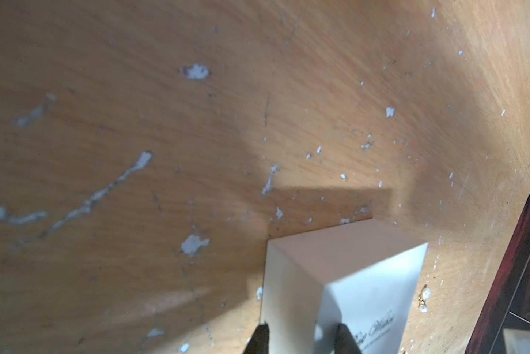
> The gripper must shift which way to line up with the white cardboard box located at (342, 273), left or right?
right
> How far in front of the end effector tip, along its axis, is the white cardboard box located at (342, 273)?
approx. 0.2 inches
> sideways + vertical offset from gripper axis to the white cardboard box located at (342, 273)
0.7 inches right; 0.9 inches up
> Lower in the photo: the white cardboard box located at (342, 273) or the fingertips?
the fingertips
